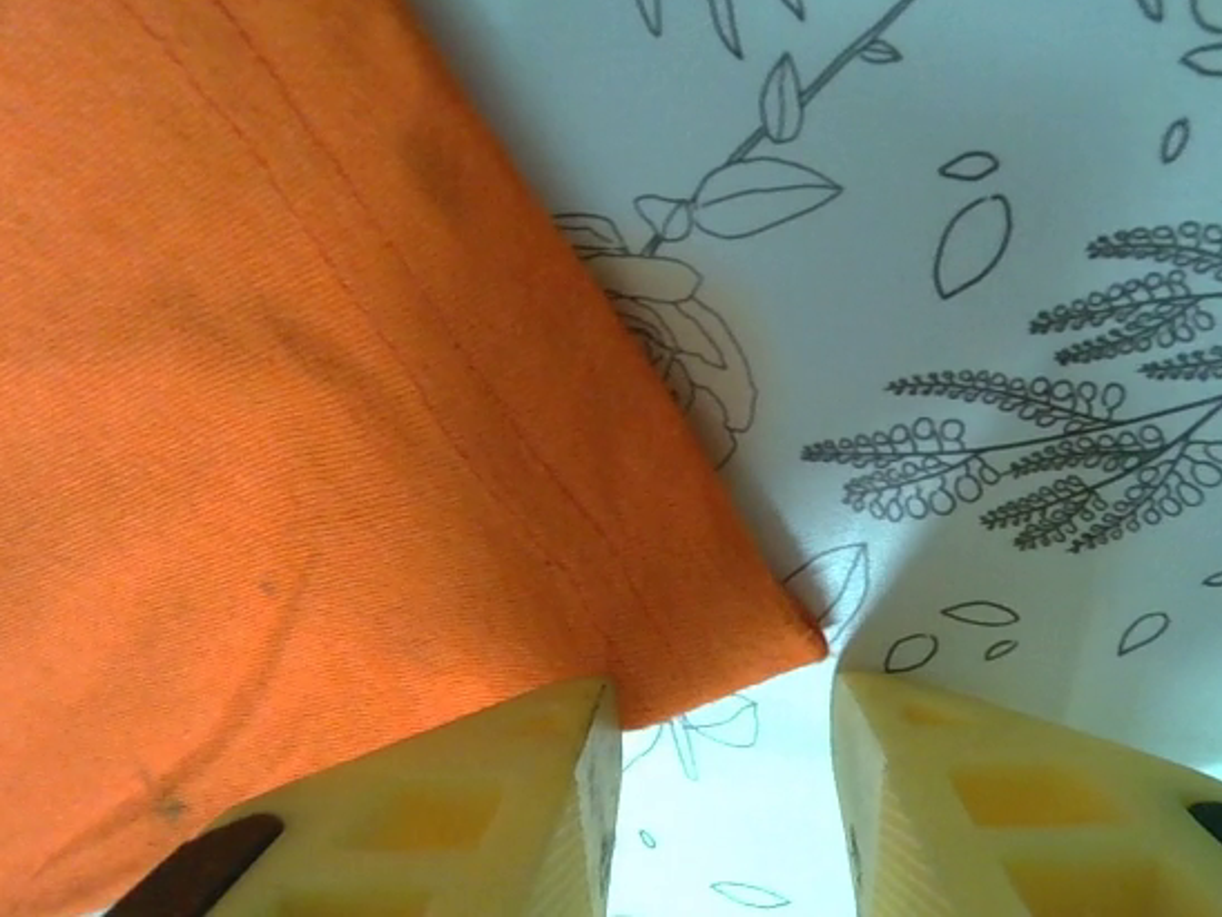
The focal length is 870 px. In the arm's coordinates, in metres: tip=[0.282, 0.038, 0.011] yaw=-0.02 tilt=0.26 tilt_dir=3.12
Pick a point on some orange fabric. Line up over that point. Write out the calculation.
Orange fabric: pixel (353, 480)
Spot straight below the gripper: (732, 708)
Offset right in the picture ≈ -0.040 m
Offset up in the picture ≈ 0.023 m
Picture right, in the arm's axes = (cos(yaw), sin(yaw)) = (cos(-0.02), sin(-0.02)) = (1.000, -0.020)
Picture up, in the arm's axes = (-sin(yaw), cos(yaw)) = (0.020, 1.000)
Move = offset right × picture right + offset up × picture up = -0.040 × (1.000, -0.020) + 0.023 × (0.020, 1.000) = (-0.040, 0.024) m
New position = tip + move = (0.282, 0.038) + (-0.040, 0.024) = (0.242, 0.062) m
Length of the move = √((-0.040)² + 0.024²) = 0.047 m
Already lined up (within 0.02 m)? 0.047 ≥ 0.02, so no
